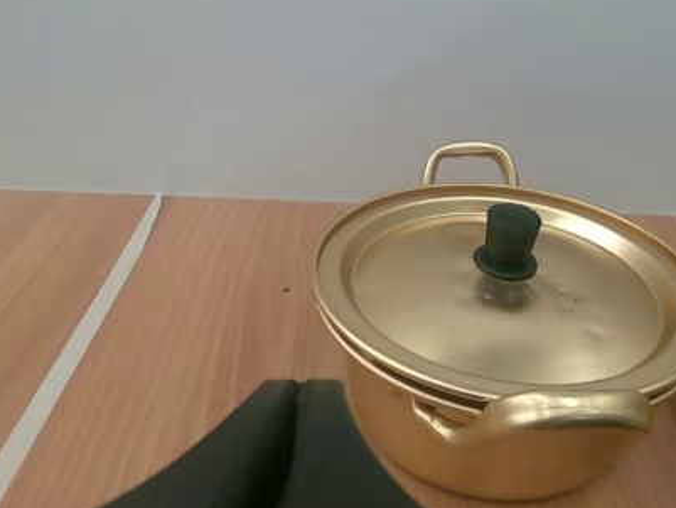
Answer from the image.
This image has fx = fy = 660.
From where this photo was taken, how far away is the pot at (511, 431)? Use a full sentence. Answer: From where the picture was taken, the pot at (511, 431) is about 19.6 centimeters away.
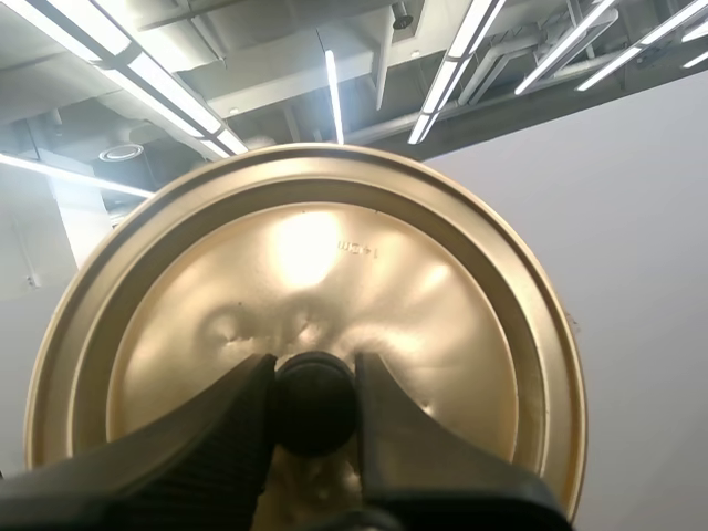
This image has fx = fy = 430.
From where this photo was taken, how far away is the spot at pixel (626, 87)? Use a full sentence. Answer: From where the picture was taken, the spot at pixel (626, 87) is about 511.3 centimeters away.
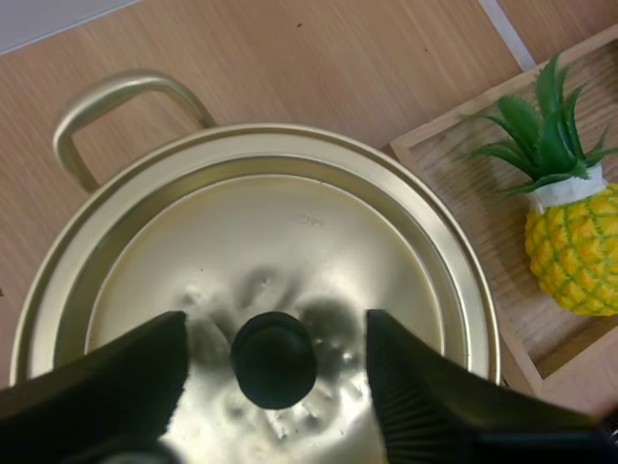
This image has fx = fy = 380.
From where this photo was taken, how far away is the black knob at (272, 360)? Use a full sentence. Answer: From where the picture was taken, the black knob at (272, 360) is about 10.9 centimeters away.
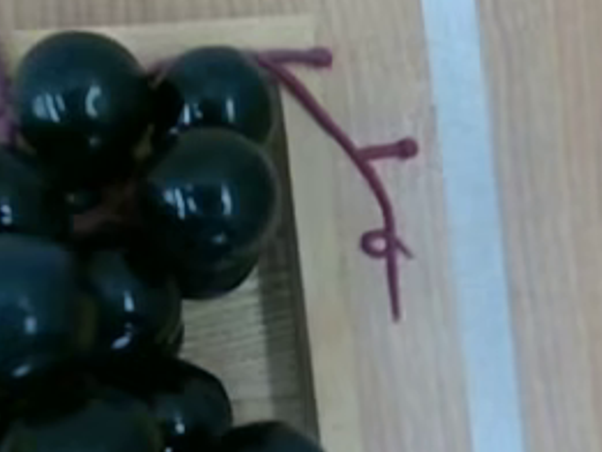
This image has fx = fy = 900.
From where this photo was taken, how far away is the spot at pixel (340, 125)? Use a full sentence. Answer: From where the picture was taken, the spot at pixel (340, 125) is about 18.8 centimeters away.
